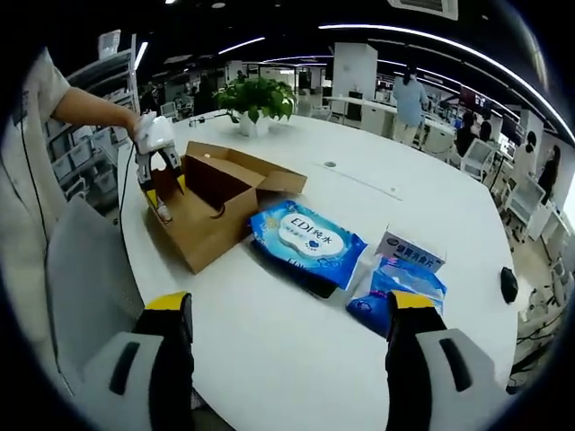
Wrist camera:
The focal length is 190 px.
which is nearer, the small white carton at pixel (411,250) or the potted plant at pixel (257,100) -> The small white carton
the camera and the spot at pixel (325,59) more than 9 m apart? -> No
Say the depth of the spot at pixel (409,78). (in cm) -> About 160.6 cm
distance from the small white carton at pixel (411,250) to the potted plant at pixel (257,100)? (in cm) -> About 74.9 cm
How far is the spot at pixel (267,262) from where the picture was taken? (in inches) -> About 11.7 in
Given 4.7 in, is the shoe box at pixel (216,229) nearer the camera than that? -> No
